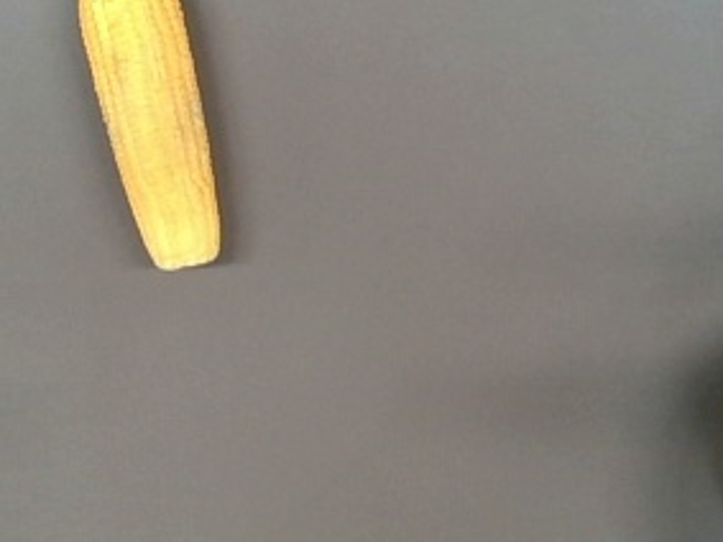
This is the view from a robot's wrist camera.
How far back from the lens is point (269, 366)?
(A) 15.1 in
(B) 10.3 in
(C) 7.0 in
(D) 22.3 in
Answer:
D
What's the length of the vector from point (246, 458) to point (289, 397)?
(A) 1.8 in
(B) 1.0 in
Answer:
A
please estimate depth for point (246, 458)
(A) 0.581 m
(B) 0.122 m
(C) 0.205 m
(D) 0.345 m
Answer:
A
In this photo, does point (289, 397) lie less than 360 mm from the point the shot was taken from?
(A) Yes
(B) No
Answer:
B
